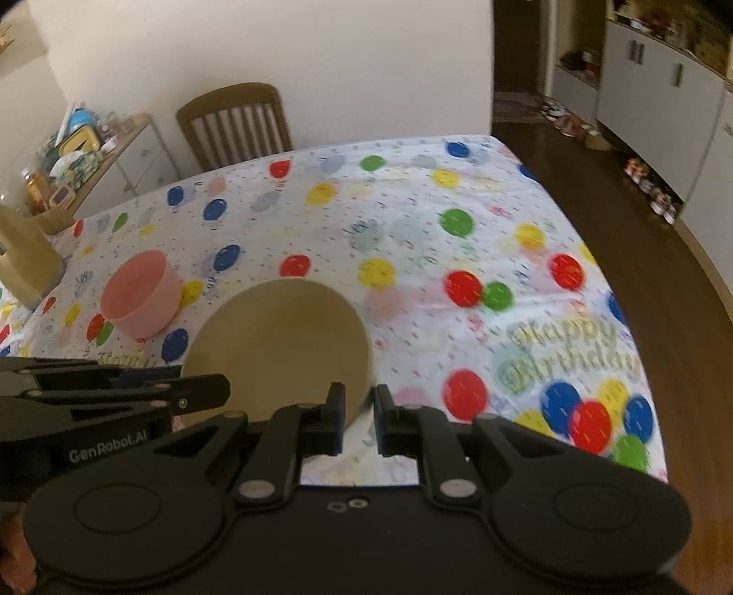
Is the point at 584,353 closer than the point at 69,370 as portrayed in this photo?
No

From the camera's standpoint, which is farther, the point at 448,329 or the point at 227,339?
the point at 448,329

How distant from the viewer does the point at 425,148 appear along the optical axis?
0.512 meters

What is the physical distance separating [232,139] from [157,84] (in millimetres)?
402

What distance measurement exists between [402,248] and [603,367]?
0.850 ft

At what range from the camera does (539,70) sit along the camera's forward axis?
2103mm

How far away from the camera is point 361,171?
49.6cm

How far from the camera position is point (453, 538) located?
4.4 centimetres

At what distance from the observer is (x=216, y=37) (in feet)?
2.637

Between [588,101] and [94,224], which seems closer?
[94,224]

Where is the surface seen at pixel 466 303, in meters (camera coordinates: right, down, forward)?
(0.108, -0.009, 0.335)

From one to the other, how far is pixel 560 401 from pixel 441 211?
275 millimetres

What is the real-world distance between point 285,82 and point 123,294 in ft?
3.269

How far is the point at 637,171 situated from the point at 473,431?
2419 millimetres

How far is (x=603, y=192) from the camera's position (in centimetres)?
151.6

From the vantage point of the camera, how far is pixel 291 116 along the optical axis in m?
1.102

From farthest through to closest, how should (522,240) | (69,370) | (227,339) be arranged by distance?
(522,240), (227,339), (69,370)

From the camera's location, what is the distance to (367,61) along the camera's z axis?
3.111 ft

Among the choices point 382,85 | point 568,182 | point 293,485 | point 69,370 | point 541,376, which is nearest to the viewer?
point 293,485

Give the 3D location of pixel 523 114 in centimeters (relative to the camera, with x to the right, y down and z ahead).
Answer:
(127.3, -153.3, 209.9)

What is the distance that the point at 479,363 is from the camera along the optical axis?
29.6 cm

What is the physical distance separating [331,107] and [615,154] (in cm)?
205.6

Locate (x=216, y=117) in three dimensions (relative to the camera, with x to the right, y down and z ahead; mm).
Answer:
(-530, -723, 1040)
